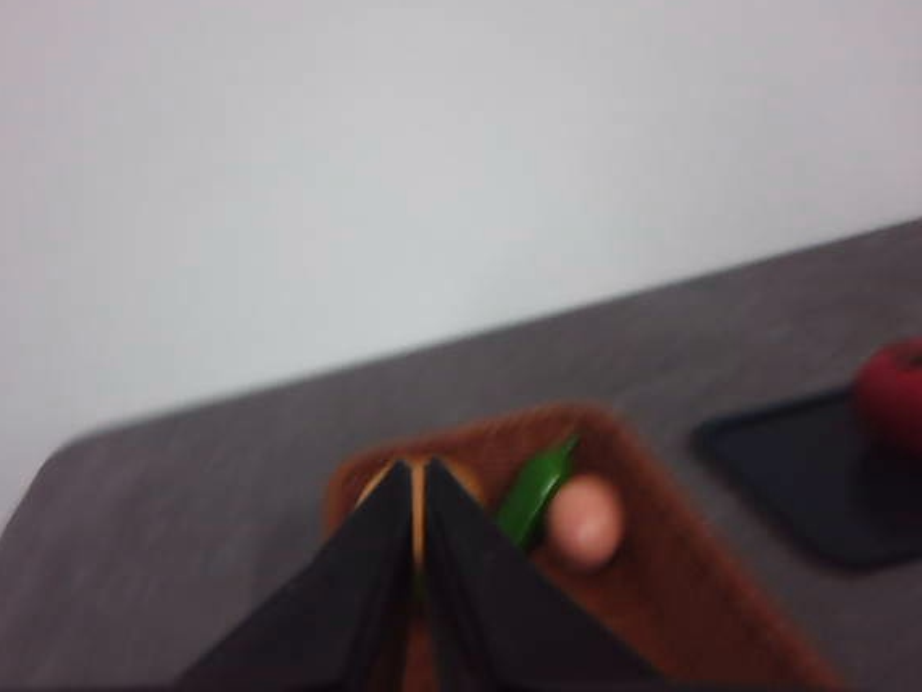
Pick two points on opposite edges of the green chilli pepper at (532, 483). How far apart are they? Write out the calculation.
Actual size ≈ 2.5 cm
Endpoints: (517, 476), (553, 494)
Apparent size = √((553 − 517)² + (494 − 476)²) = 40 px
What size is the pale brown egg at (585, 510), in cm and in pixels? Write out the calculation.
Actual size ≈ 5.6 cm
Endpoints: (585, 476), (585, 570)
Apparent size = 570 − 476 = 94 px
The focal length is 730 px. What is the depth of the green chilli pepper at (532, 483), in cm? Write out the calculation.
Depth = focal length × actual size / apparent size = 730 × 2.5 / 40 = 45.6 cm
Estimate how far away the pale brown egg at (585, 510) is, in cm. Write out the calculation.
Depth = focal length × actual size / apparent size = 730 × 5.6 / 94 = 43.5 cm
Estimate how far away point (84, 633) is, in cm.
48.5
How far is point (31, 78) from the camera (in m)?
0.644
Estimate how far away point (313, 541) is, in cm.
52.8
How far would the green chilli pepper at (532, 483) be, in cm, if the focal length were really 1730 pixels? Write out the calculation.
Depth = focal length × actual size / apparent size = 1730 × 2.5 / 40 = 108.1 cm
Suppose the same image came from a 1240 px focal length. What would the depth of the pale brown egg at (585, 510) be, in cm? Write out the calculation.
Depth = focal length × actual size / apparent size = 1240 × 5.6 / 94 = 73.9 cm
